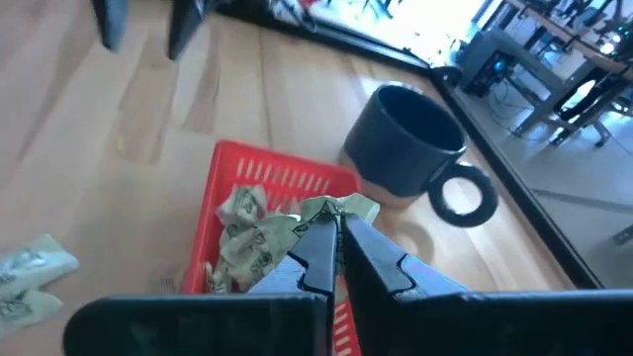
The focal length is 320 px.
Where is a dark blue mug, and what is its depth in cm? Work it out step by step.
Pixel: (403, 151)
Edges: (357, 121), (496, 204)
Size in pixels = √((496 − 357)² + (204 − 121)²) = 162 px
Real size ≈ 15.0 cm
Depth = focal length × real size / size in pixels = 320 × 15.0 / 162 = 29.6 cm
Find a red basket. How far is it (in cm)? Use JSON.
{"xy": [293, 177], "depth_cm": 25.3}
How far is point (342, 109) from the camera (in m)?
0.435
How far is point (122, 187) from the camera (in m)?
0.237
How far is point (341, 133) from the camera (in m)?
0.393
